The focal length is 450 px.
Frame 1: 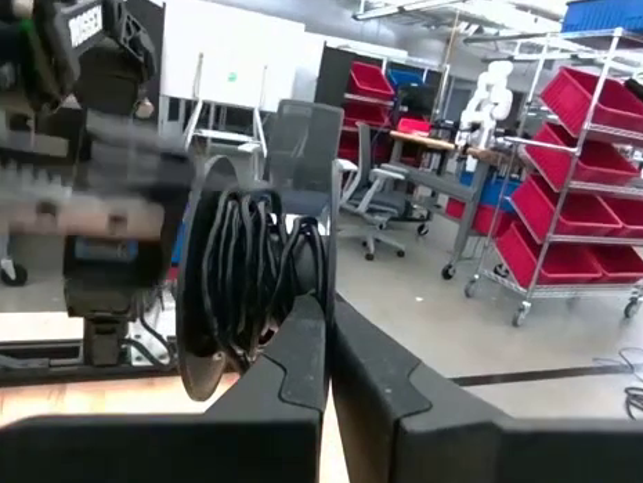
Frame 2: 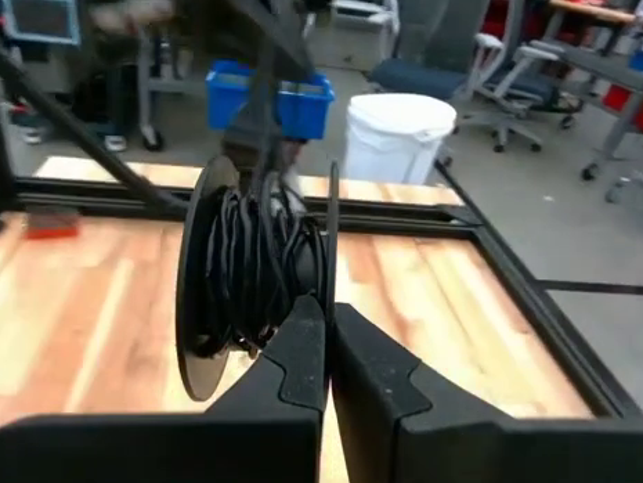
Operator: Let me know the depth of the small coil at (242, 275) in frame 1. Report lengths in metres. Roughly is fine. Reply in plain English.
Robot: 0.1 m from the camera.
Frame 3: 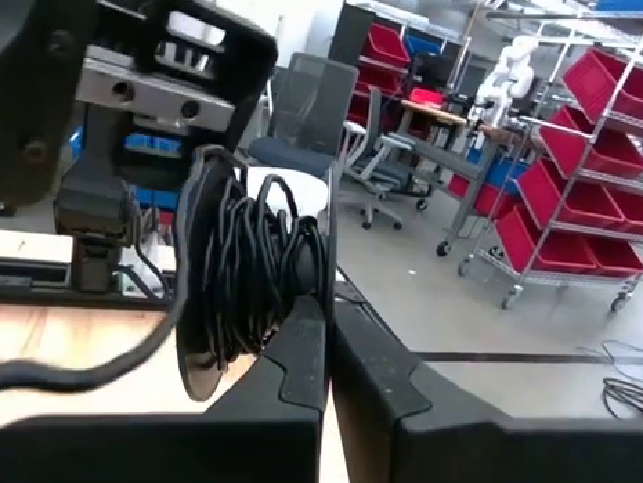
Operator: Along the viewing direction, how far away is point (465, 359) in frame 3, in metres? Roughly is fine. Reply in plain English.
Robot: 2.2 m, roughly.
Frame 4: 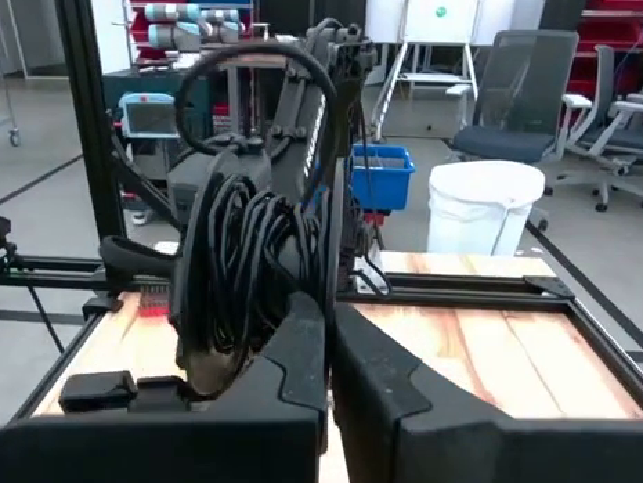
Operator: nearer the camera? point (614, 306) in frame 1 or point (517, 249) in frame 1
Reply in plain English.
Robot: Looks like point (517, 249) in frame 1.
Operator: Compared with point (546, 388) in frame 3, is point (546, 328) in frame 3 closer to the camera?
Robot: no
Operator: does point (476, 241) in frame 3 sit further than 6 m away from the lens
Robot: no
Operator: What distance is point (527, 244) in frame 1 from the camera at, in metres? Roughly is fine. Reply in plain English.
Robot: It's about 3.0 m away.
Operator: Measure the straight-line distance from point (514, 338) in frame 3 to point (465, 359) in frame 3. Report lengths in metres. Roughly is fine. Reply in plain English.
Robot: Looks like 0.5 m.
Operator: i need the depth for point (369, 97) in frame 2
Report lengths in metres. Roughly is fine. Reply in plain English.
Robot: Around 1.9 m.
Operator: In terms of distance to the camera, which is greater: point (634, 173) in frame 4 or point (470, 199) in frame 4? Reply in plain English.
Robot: That would be point (634, 173) in frame 4.
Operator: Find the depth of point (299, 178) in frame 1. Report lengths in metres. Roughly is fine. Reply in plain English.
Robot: That's 3.0 m.
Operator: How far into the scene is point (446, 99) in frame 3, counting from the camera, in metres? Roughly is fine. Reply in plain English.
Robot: Close to 4.0 m.
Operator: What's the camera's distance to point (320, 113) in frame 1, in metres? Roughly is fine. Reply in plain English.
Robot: About 3.0 m from the camera.
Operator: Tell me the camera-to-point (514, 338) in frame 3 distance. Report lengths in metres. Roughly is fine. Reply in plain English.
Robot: 2.5 m or so.
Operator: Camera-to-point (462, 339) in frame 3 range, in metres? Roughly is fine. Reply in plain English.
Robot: Approximately 2.3 m.
